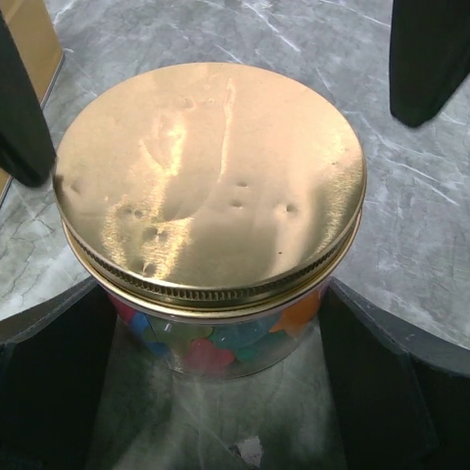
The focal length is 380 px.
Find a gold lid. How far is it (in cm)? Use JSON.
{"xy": [210, 180], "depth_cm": 9.4}
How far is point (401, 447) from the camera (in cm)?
7.6
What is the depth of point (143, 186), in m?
0.09
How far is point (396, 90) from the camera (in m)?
0.10
